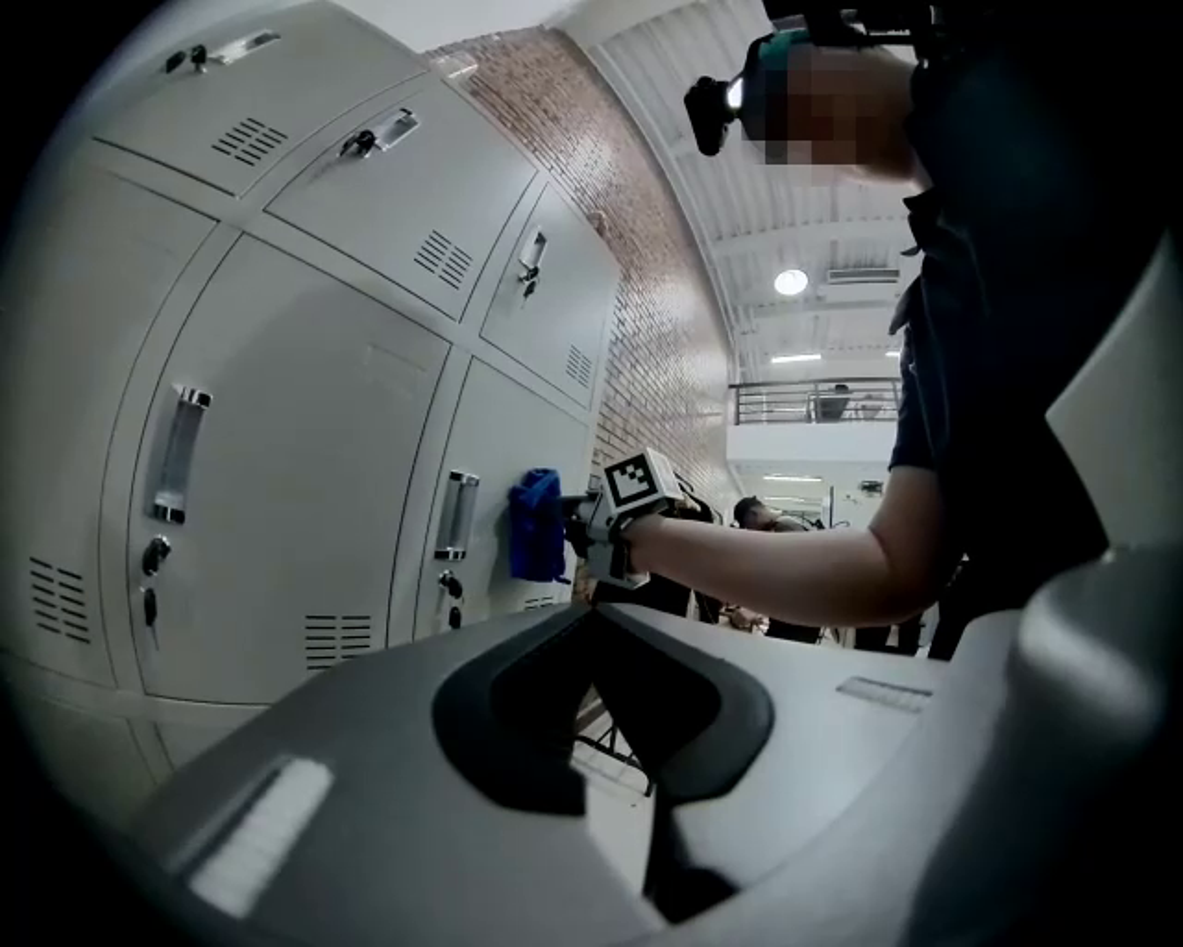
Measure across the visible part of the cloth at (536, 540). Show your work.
True span ≈ 16.3 cm
Opposite edges: (536, 468), (536, 581)
Span in the image = 581 − 468 = 113 px
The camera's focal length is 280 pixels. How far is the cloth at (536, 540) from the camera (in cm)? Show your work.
Distance = focal length × true span / span in the image = 280 × 16.3 / 113 = 40.4 cm
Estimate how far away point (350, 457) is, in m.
0.216
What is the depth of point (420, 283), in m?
0.258
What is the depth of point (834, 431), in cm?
354.4
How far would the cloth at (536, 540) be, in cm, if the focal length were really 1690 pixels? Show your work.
Distance = focal length × true span / span in the image = 1690 × 16.3 / 113 = 243.8 cm
